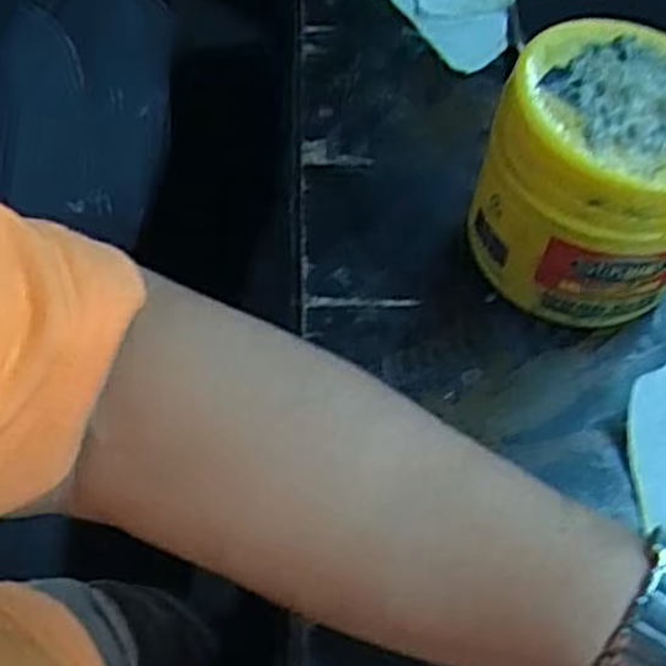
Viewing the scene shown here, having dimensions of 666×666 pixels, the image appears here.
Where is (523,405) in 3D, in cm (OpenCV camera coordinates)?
(7.9, 3.0, 35.7)

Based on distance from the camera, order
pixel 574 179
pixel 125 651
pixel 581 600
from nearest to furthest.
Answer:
pixel 581 600
pixel 574 179
pixel 125 651

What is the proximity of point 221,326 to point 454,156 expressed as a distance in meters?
0.199

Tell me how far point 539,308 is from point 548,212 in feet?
0.185

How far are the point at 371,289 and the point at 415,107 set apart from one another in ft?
0.376

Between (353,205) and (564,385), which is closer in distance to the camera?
(564,385)

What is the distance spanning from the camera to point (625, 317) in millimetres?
363

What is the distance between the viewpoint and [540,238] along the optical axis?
0.329 meters

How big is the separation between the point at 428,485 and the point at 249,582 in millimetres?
70

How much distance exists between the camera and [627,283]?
33.7cm

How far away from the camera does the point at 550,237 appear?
1.065 feet

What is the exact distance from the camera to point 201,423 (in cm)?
24.2

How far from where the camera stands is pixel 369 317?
1.228ft

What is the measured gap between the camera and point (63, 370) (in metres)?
0.233

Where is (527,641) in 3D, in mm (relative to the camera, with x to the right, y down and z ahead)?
(50, 79, 222)

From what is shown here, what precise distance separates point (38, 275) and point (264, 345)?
6.5cm

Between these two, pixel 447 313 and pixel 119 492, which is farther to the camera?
pixel 447 313

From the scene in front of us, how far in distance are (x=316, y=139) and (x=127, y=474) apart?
22.3 cm

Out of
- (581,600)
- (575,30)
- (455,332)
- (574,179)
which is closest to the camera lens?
(581,600)

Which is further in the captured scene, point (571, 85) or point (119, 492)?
point (571, 85)

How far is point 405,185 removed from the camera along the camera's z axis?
41.1 centimetres

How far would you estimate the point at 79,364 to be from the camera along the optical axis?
0.235 m

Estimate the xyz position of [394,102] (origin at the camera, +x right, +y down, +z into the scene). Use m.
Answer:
(0.031, -0.117, 0.442)
